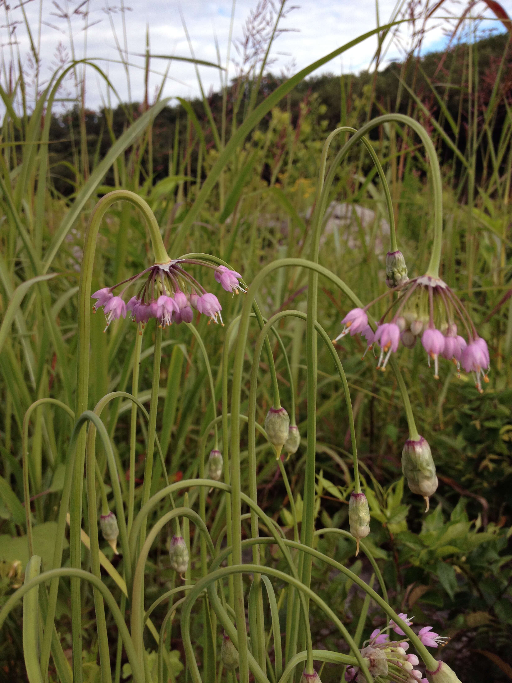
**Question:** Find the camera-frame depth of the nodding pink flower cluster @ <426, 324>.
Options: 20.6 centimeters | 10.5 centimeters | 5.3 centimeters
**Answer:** 20.6 centimeters

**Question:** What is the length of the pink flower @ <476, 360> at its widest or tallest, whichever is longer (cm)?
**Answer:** 1.4 centimeters

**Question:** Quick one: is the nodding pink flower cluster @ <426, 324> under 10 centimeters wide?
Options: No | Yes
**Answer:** Yes

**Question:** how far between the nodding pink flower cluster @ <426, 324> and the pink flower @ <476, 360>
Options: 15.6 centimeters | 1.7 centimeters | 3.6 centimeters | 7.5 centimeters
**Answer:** 1.7 centimeters

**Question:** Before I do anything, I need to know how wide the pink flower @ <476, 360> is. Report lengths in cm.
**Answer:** 0.8 centimeters

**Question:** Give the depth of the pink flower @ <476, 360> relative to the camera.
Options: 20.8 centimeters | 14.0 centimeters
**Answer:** 20.8 centimeters

